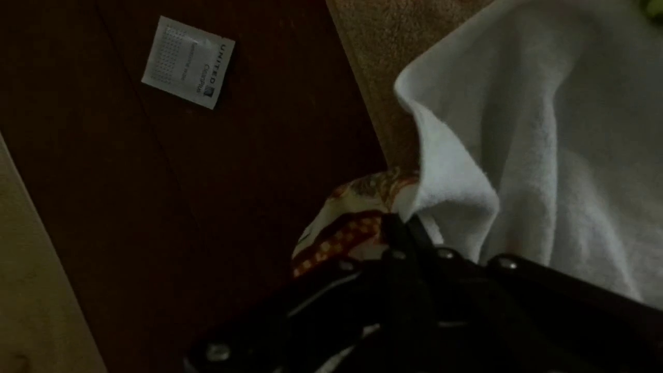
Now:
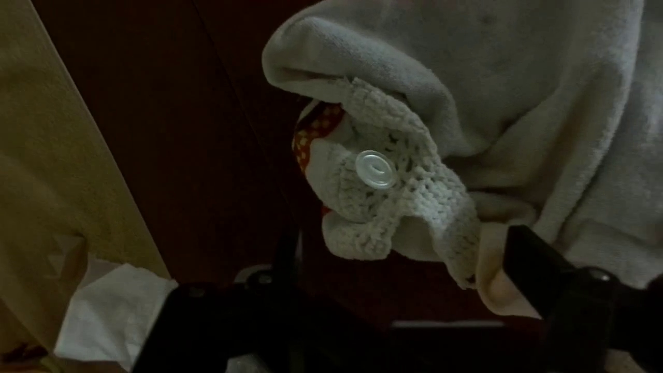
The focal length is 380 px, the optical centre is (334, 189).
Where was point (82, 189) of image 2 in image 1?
[32, 309]
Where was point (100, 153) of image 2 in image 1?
[54, 270]
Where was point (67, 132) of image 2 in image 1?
[21, 251]
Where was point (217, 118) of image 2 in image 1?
[175, 234]
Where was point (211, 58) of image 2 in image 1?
[170, 178]
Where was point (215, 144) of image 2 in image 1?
[173, 260]
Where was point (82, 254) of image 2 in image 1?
out of view
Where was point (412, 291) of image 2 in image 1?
out of view
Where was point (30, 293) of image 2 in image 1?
out of view
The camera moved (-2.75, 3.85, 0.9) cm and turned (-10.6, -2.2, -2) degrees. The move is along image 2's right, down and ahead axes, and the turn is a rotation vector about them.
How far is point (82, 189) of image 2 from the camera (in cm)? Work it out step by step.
In image 1: (32, 309)
Lens distortion: small
Without the rotation = (32, 309) rotated by (10.6, 2.2, 2) degrees = (63, 223)
Parallax in y = 223 - 189 = 34 px
Pixels from centre = 223 - 189 = 34 px
Depth = (focal length * move down - pixels from centre * move ahead) / parallax = (380 * 3.85 - 34 * 0.9) / 34 = (1463 - 30.6) / 34 = 1432.4 / 34 = 42.1 cm
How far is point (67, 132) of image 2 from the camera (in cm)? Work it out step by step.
In image 1: (21, 251)
Lens distortion: small
Without the rotation = (21, 251) rotated by (10.6, 2.2, 2) degrees = (47, 169)
Parallax in y = 169 - 132 = 37 px
Pixels from centre = 169 - 189 = -20 px
Depth = (focal length * move down - pixels from centre * move ahead) / parallax = (380 * 3.85 - (-20) * 0.9) / 37 = (1463 - (-18)) / 37 = 1481 / 37 = 40.0 cm
